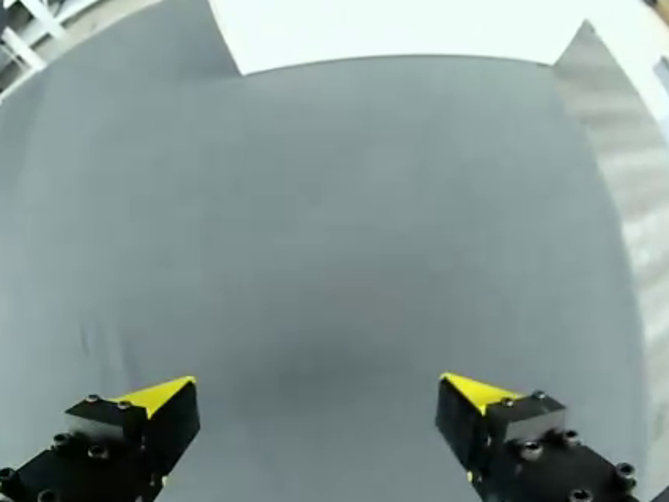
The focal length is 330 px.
**Question:** Depth of the point at (298, 298) from the viewer?
**Answer:** 251 mm

**Question:** Guess how far the point at (373, 192) is from the lens.
**Answer:** 269 mm

**Question:** please estimate depth for the point at (474, 73)
**Answer:** 299 mm

**Question:** Find the depth of the point at (495, 320).
**Answer:** 240 mm

**Question:** Tell me: the point at (162, 172) or the point at (383, 364), which is nearer the camera?
**Answer:** the point at (383, 364)

**Question:** i need the depth for the point at (55, 90)
**Answer:** 339 mm

